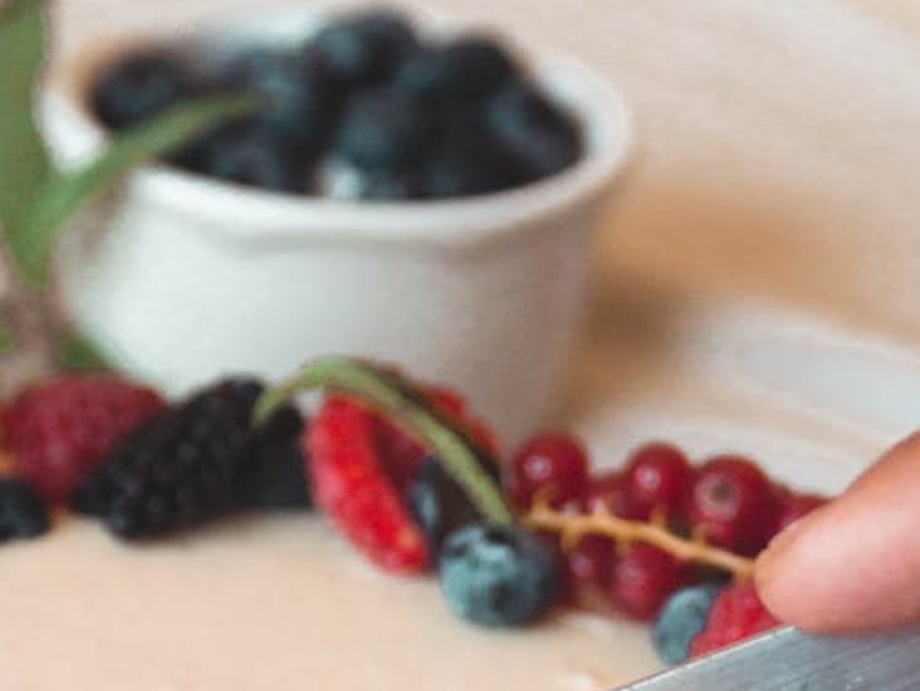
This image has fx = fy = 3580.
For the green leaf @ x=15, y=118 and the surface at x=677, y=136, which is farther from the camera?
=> surface at x=677, y=136
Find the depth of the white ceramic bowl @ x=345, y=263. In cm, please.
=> 50.3
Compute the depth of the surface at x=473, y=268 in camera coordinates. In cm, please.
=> 51.2
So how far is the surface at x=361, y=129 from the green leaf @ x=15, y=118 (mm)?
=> 49
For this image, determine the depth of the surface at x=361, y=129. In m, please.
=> 0.513
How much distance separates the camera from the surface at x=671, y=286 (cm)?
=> 58.5
